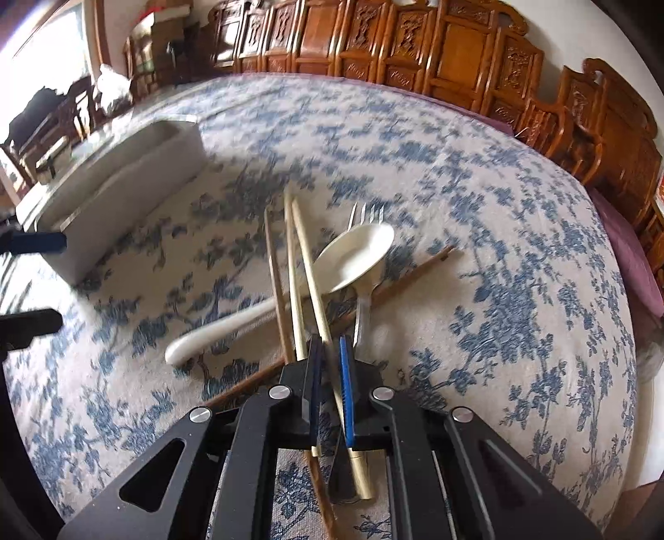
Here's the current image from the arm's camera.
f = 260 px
**Question:** Estimate the true distance between the point at 357,462 and the point at 516,340.
(A) 13 centimetres (B) 6 centimetres (C) 3 centimetres
**Answer:** A

**Question:** For this image, is the point at 375,259 less than 30 centimetres away from the camera?
(A) Yes (B) No
**Answer:** A

**Question:** How far from the camera would you say the point at 509,330 is?
(A) 28 centimetres (B) 14 centimetres
**Answer:** B

**Question:** I need to know: is the point at 516,340 over 10 centimetres from the camera?
(A) Yes (B) No
**Answer:** A

**Question:** camera to the point at 238,207 distance pls
(A) 20 centimetres (B) 39 centimetres (C) 28 centimetres
**Answer:** A

**Question:** What's the length of the vector from the point at 238,207 to the point at 343,458?
(A) 69 centimetres (B) 19 centimetres (C) 37 centimetres
**Answer:** B

